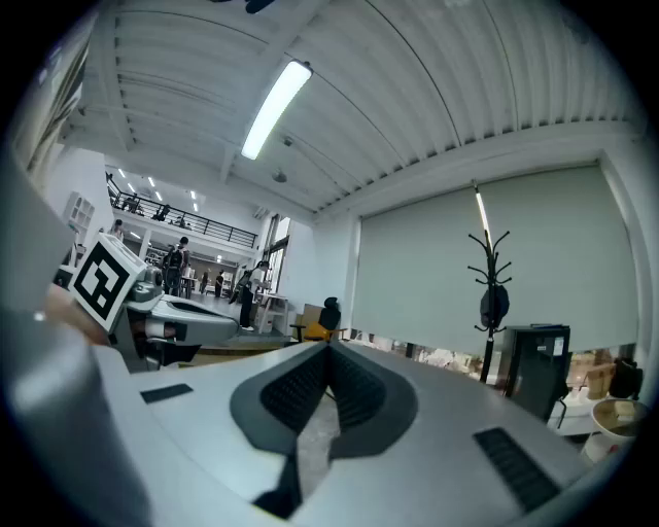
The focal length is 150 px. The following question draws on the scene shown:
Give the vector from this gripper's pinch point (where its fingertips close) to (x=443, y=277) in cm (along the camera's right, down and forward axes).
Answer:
(125.5, 10.0, 141.7)

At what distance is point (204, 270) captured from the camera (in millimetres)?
6537

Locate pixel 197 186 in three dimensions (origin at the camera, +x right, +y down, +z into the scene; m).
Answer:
(-2.328, -1.333, 2.026)

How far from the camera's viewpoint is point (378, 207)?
2402mm

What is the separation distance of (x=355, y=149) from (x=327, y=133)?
1.361ft

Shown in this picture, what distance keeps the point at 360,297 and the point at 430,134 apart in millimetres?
2359

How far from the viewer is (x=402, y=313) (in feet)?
5.861

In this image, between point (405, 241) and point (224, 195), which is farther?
point (224, 195)

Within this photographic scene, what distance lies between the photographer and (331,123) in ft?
4.589

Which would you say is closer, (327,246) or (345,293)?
(345,293)

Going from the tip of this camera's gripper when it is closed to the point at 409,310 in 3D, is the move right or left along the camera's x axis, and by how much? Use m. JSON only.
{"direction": "right", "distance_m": 0.944}

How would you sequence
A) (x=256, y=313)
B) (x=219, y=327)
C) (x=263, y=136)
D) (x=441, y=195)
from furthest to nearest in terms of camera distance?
1. (x=256, y=313)
2. (x=441, y=195)
3. (x=263, y=136)
4. (x=219, y=327)

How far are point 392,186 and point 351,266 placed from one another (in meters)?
1.341

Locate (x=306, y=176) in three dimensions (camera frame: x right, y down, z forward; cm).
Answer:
(-41.7, -143.0, 233.2)

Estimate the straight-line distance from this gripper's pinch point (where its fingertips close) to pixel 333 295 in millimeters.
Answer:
2441

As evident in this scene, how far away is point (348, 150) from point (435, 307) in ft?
7.164

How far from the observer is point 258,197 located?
2.666 meters

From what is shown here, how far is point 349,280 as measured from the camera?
7.929 feet

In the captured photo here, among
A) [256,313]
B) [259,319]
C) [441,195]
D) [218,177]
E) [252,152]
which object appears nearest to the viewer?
[252,152]

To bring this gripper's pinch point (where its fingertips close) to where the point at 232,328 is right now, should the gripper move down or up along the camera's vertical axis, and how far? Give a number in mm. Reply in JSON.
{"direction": "down", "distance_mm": 29}

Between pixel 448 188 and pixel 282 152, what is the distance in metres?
2.291

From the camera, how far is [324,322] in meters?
2.241

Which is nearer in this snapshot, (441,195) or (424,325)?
(424,325)

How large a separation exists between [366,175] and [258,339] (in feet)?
10.889

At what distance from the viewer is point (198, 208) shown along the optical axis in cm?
613.2

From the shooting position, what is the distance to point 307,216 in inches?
132.07

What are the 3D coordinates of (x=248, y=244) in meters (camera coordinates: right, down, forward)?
(-4.526, -1.052, 7.843)
